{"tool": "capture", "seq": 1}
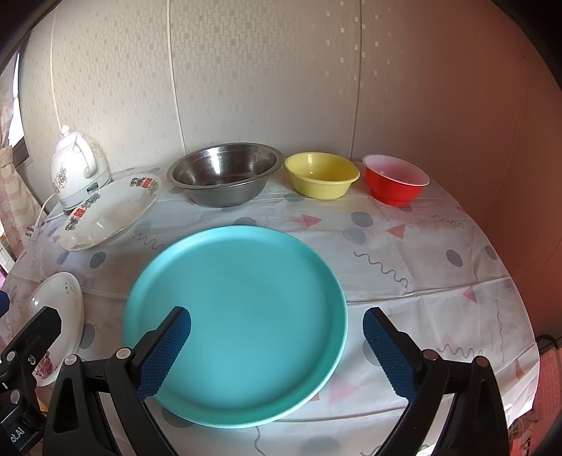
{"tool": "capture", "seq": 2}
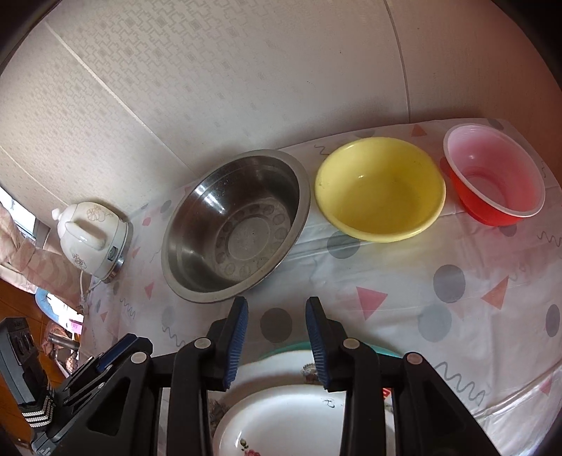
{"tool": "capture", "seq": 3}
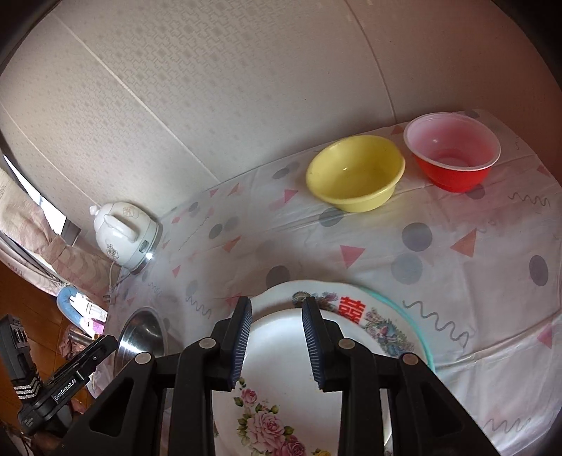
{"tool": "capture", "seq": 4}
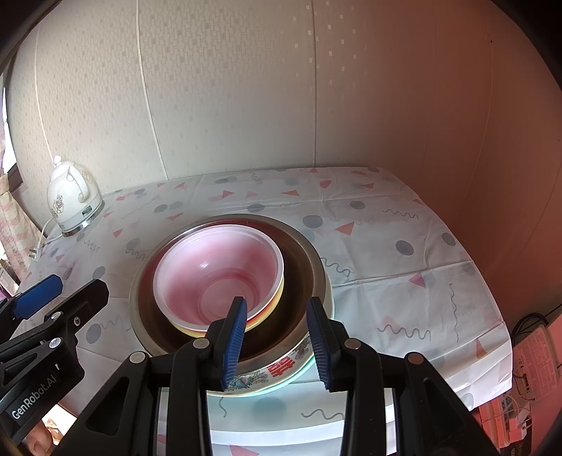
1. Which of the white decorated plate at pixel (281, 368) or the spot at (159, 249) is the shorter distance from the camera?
The white decorated plate at pixel (281, 368)
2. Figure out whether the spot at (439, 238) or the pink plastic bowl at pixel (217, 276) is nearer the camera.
The pink plastic bowl at pixel (217, 276)
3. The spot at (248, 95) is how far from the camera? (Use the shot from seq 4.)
Around 400 mm
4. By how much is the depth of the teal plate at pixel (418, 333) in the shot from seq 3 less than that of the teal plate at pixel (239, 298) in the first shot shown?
81 mm
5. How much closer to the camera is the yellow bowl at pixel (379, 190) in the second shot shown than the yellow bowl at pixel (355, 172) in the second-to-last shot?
59 mm
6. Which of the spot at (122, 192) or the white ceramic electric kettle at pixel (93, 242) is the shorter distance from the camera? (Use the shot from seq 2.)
The white ceramic electric kettle at pixel (93, 242)
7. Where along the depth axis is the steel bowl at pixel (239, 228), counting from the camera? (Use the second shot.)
Around 257 mm
